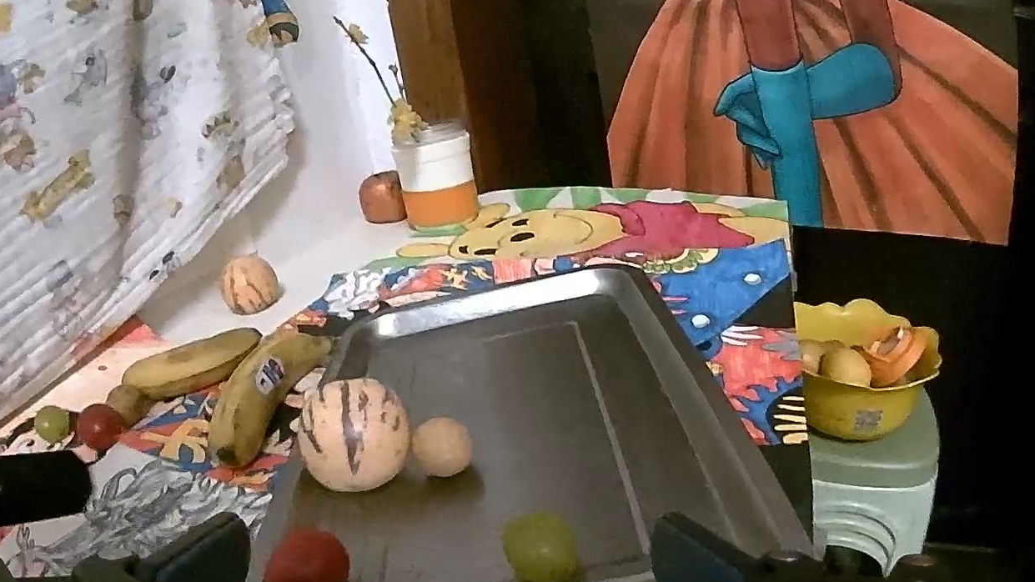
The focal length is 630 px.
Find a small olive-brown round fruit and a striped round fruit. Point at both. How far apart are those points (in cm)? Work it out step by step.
Small olive-brown round fruit: pixel (440, 446), depth: about 27.0 cm
Striped round fruit: pixel (352, 423), depth: about 26.0 cm
Difference across the image: about 3.8 cm
Depth difference = 27.0 - 26.0 = 1.0 cm
Total distance = sqrt(difference across the image^2 + depth difference^2) = sqrt(3.8^2 + 1.0^2) = 3.9 cm
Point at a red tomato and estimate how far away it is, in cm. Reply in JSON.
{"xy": [306, 574], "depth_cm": 21.5}
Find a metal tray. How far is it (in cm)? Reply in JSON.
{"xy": [584, 397], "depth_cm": 31.0}
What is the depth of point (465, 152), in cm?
62.4
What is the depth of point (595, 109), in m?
0.81
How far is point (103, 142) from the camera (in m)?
0.42
